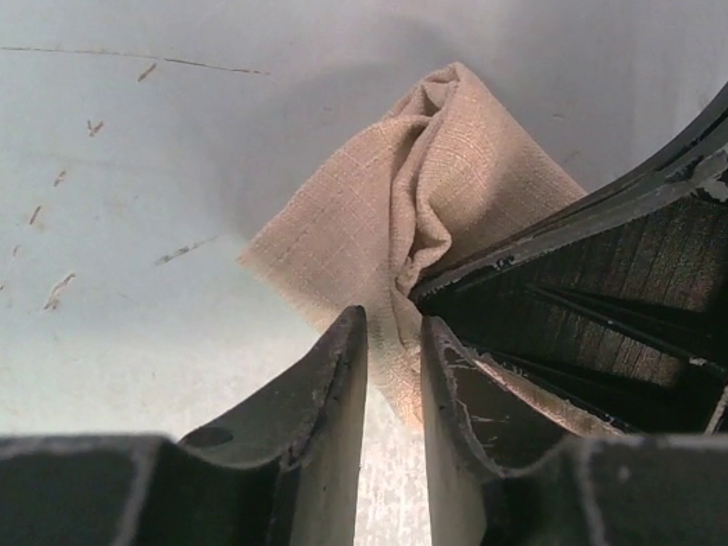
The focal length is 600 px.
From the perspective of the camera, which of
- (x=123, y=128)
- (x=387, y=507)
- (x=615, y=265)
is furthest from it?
(x=387, y=507)

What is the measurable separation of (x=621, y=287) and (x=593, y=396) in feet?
0.093

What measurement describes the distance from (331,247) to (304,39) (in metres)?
0.058

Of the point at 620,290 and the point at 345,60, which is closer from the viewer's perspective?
the point at 620,290

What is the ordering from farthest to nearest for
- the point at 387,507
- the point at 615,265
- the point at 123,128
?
the point at 387,507, the point at 123,128, the point at 615,265

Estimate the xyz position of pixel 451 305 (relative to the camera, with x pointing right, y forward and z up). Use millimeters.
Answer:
(23, 154, -8)

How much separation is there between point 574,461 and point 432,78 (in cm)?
14.4

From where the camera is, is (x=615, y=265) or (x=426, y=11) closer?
(x=615, y=265)

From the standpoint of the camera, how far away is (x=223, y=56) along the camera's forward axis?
6.27 inches

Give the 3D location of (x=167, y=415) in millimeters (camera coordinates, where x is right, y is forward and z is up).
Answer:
(-55, 171, -40)

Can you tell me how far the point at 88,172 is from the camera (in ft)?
0.511

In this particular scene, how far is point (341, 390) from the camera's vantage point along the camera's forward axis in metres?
0.098

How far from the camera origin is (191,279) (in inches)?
6.56

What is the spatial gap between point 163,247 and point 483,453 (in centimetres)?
12.0

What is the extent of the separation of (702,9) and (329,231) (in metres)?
0.151

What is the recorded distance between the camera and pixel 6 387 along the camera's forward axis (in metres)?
0.160

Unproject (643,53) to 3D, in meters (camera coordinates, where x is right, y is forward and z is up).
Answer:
(0.092, 0.190, 0.072)

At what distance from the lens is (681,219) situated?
4.93 inches

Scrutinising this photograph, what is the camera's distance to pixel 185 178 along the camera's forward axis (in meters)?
0.162

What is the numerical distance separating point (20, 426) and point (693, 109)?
0.229 metres

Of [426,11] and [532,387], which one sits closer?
[532,387]

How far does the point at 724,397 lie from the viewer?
0.125 metres

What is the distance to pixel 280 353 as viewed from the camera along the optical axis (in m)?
0.176
